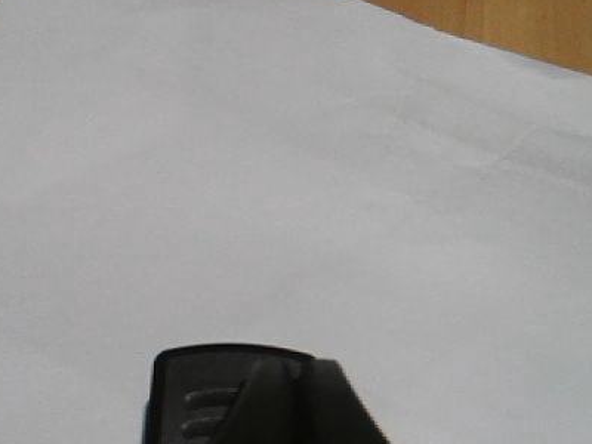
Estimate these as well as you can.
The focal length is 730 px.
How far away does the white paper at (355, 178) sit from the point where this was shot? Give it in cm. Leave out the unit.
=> 22.9
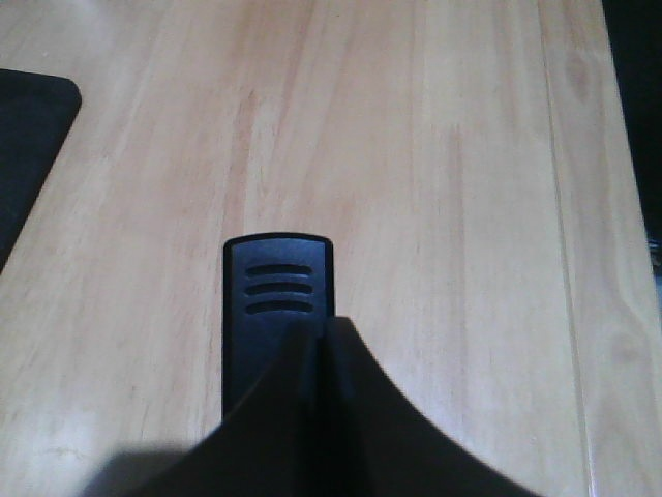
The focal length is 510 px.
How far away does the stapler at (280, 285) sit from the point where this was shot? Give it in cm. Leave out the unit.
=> 13.9
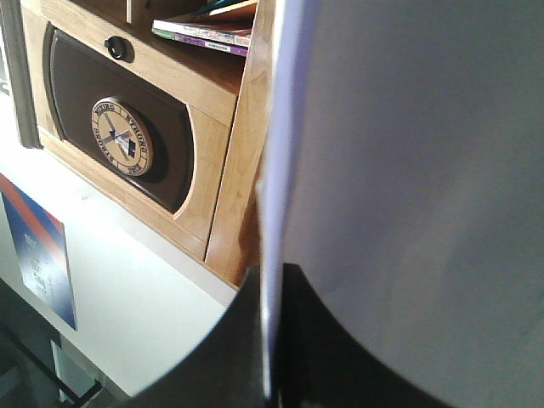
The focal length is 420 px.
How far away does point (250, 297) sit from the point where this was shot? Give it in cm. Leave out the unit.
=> 9.5
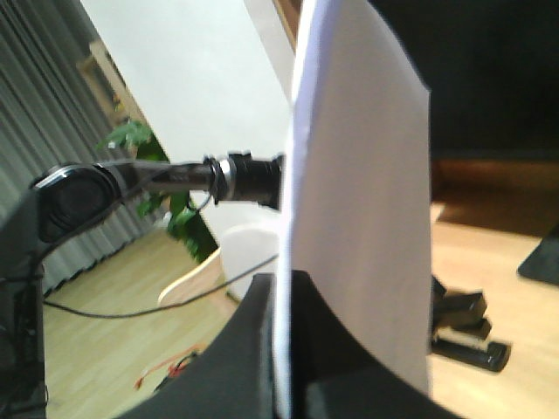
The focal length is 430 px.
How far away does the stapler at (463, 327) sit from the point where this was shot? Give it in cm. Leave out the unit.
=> 49.7
